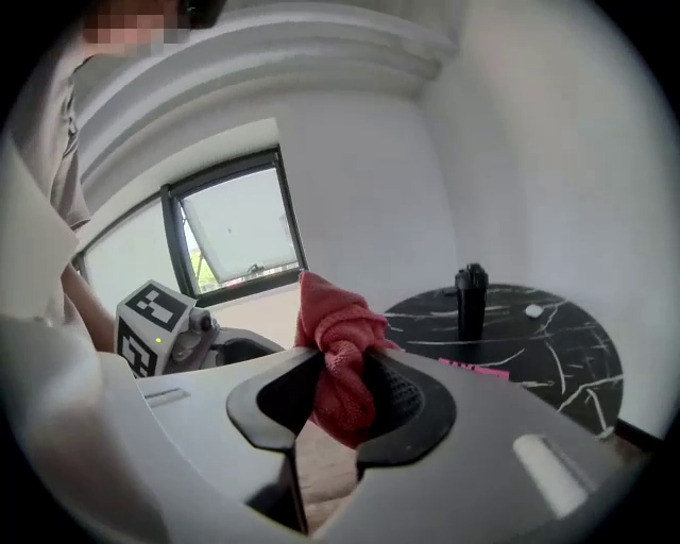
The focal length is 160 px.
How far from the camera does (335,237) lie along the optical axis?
85.6cm

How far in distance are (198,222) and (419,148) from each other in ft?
6.08

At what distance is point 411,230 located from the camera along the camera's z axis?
0.98 meters

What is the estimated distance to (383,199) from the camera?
0.91m

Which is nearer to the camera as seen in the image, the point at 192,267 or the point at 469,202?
the point at 469,202

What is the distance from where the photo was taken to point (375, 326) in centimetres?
10.3

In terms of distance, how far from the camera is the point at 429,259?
1.04 m

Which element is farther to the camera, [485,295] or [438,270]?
[438,270]

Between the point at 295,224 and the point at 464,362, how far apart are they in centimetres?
110.2

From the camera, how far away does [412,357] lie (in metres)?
0.08

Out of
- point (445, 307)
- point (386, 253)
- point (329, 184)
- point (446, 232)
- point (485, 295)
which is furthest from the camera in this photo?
point (446, 232)

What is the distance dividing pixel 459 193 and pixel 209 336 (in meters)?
1.38

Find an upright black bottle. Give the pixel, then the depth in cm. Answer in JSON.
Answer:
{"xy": [472, 301], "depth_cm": 35.1}

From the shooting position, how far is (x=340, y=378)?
0.258 feet

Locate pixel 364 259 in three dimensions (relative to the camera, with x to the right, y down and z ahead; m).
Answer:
(0.132, -0.050, 0.910)

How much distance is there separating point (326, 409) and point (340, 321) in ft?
0.19

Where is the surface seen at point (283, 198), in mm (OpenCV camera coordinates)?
(-414, -497, 1041)

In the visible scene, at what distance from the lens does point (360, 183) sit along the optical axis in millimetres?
862

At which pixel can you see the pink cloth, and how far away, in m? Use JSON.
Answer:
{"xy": [335, 319], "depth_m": 0.098}
